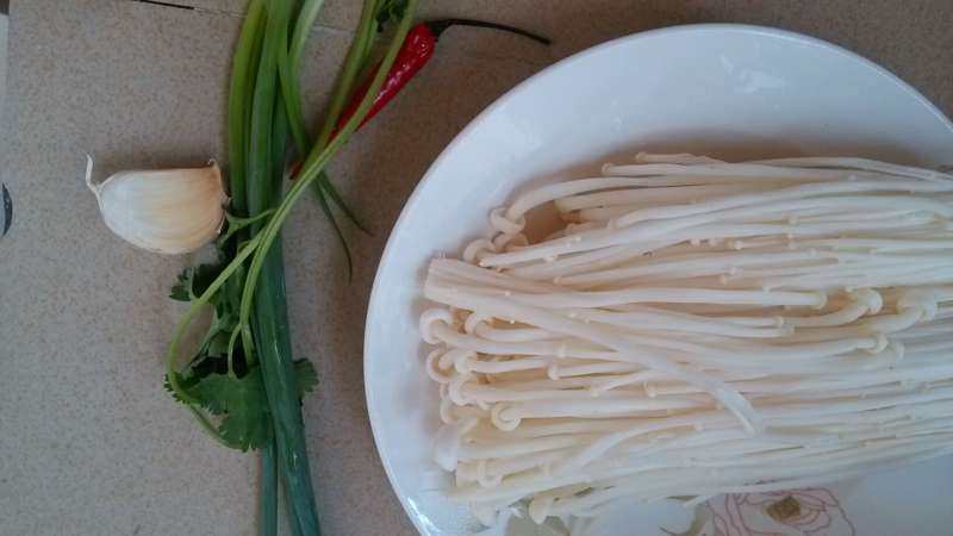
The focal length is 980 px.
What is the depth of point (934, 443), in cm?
26.4
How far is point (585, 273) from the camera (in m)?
0.257
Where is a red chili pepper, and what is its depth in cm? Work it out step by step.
Position in the image: (409, 67)
Endpoints: (292, 167), (504, 24)
Apparent size = √((504 − 292)² + (167 − 24)²) = 256 px
Real size ≈ 6.9 cm
Depth = focal length × real size / apparent size = 980 × 6.9 / 256 = 26.4 cm
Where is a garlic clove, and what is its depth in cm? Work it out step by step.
Position in the image: (162, 206)
Endpoints: (97, 200), (224, 212)
Apparent size = √((224 − 97)² + (212 − 200)²) = 128 px
Real size ≈ 3.5 cm
Depth = focal length × real size / apparent size = 980 × 3.5 / 128 = 26.8 cm
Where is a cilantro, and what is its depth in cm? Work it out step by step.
Position in the image: (238, 398)
Endpoints: (166, 390), (311, 391)
Apparent size = √((311 − 166)² + (391 − 390)²) = 145 px
Real size ≈ 4.0 cm
Depth = focal length × real size / apparent size = 980 × 4.0 / 145 = 27.0 cm
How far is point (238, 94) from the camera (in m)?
0.270
